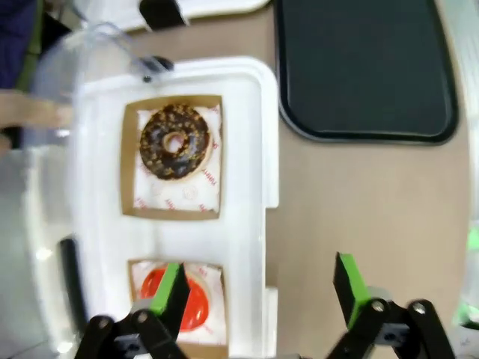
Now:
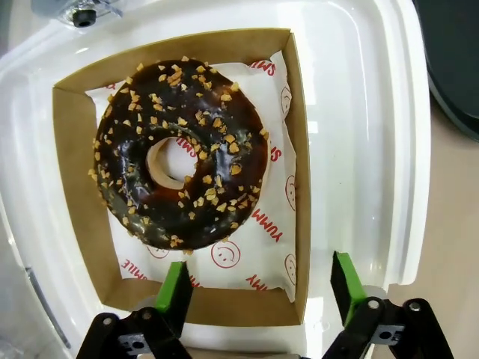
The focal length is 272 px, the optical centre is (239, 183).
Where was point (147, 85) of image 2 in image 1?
[168, 111]
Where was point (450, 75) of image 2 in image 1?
[302, 113]
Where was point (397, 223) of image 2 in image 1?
[265, 174]
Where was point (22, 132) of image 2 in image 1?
[89, 126]
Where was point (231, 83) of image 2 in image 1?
[199, 114]
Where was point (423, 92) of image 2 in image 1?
[274, 118]
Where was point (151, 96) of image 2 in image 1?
[170, 115]
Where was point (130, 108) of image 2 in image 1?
[161, 119]
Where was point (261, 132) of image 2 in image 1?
[207, 131]
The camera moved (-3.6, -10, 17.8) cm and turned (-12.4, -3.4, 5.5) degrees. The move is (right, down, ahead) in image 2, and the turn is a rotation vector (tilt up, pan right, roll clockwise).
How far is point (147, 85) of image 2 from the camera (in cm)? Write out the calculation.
In image 1: (168, 111)
Lens distortion: too large to triangulate
Depth by eye ≈ 11.3 cm
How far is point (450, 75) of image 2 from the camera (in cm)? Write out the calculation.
In image 1: (302, 113)
Lens distortion: too large to triangulate
Depth by eye ≈ 11.4 cm
